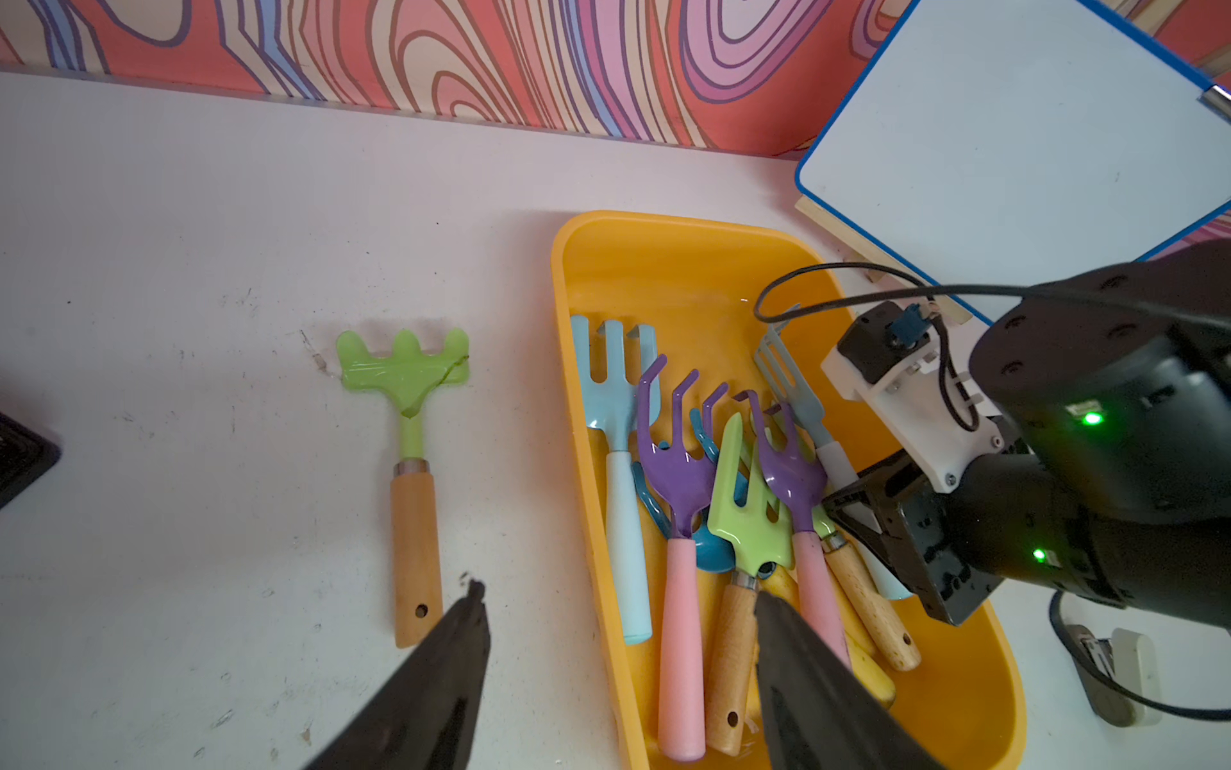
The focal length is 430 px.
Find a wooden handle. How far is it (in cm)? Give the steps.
Pixel: (416, 546)
Endpoints: (393, 560), (439, 558)
Apparent size = √((439 - 393)² + (560 - 558)²) = 46 px
Physical size ≈ 2.3 cm
Depth = focal length · physical size / apparent size = 430 · 2.3 / 46 = 21.5 cm
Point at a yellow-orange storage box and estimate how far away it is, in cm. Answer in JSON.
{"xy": [679, 267], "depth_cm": 36.1}
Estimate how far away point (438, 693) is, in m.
0.072
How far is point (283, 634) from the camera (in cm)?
20.8
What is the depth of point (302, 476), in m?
0.240
